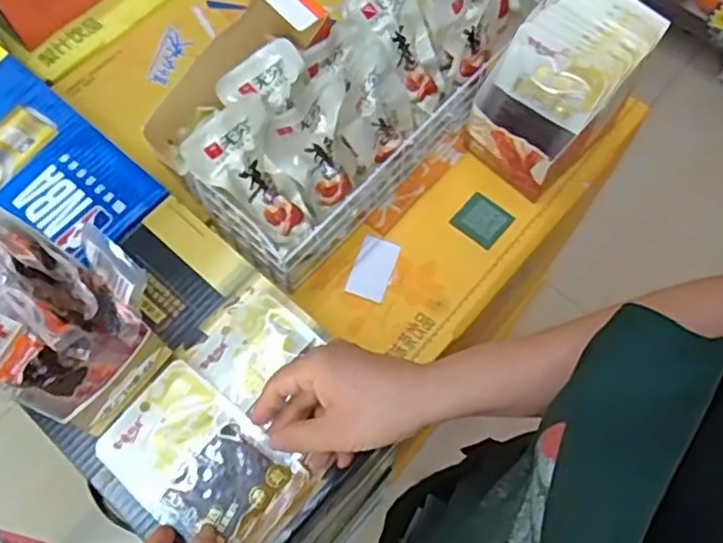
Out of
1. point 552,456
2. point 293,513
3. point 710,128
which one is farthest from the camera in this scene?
point 710,128

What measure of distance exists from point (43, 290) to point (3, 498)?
3.887ft

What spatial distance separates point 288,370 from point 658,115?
172.2 cm

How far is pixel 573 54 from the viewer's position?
0.552 meters

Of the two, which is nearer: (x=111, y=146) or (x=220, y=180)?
(x=220, y=180)

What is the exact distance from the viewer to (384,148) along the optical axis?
0.580 meters

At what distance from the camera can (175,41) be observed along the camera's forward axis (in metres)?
0.725

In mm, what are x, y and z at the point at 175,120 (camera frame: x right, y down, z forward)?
(-182, -148, 651)

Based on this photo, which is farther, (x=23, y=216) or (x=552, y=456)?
(x=23, y=216)

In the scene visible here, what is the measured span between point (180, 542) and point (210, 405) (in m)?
0.097

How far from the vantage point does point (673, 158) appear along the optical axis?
1.879m

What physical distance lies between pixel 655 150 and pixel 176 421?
1.752 metres

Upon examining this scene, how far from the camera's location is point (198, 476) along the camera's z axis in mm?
481

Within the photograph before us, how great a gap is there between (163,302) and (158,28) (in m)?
0.354

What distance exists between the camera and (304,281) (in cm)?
59.8

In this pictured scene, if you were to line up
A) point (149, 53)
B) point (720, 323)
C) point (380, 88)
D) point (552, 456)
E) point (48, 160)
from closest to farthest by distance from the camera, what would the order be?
point (552, 456)
point (720, 323)
point (380, 88)
point (48, 160)
point (149, 53)

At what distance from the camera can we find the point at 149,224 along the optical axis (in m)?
0.566

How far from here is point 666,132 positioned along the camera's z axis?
1.857 metres

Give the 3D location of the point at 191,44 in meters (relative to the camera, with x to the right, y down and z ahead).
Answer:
(-0.186, -0.248, 0.726)

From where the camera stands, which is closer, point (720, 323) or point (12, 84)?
point (720, 323)

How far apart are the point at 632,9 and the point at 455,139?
192 millimetres

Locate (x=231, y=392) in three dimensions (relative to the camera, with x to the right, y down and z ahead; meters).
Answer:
(-0.100, 0.092, 0.509)

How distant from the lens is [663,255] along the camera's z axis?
1.960 m
